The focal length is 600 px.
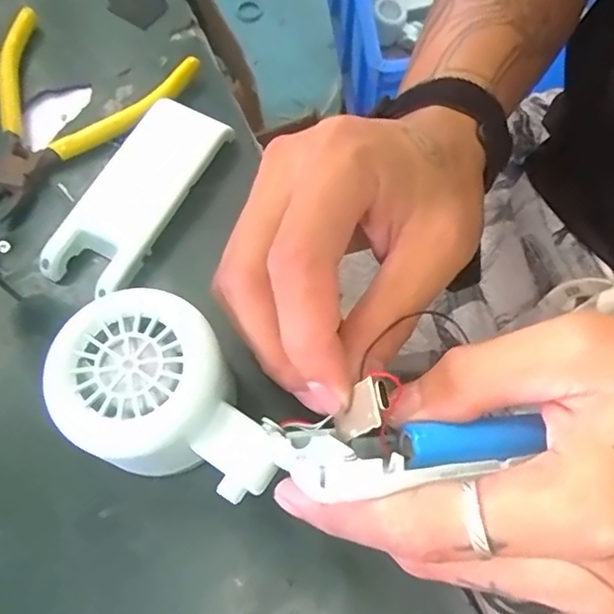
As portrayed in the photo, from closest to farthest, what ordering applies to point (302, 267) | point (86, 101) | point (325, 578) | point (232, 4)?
point (302, 267) → point (325, 578) → point (86, 101) → point (232, 4)

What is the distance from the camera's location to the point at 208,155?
0.274m

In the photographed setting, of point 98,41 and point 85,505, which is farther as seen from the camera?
point 98,41

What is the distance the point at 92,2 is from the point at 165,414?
0.262 metres

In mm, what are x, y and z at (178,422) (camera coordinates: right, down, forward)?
(-41, 37, 190)

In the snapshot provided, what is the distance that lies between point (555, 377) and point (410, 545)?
0.066 metres

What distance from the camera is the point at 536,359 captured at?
182 mm

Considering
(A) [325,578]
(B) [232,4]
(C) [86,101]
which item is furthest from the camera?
(B) [232,4]

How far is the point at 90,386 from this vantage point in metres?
0.192

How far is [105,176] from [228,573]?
6.88 inches

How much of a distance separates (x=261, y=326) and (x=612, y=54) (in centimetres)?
30.2

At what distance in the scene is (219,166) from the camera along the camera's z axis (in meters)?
0.284

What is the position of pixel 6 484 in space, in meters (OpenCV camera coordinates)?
(-0.115, 0.068, 0.229)

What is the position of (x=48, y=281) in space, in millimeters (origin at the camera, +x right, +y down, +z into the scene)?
(-114, -11, 264)

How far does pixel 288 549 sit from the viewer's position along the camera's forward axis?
8.75 inches

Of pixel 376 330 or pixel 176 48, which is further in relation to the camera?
pixel 176 48

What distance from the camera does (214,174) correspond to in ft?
0.924

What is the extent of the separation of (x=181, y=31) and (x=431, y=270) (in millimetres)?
212

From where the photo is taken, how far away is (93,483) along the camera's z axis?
8.97 inches

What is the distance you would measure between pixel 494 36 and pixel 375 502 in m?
0.236

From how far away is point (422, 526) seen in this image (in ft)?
0.534

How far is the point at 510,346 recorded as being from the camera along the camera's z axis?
7.31 inches

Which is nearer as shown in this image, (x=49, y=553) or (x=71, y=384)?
(x=71, y=384)
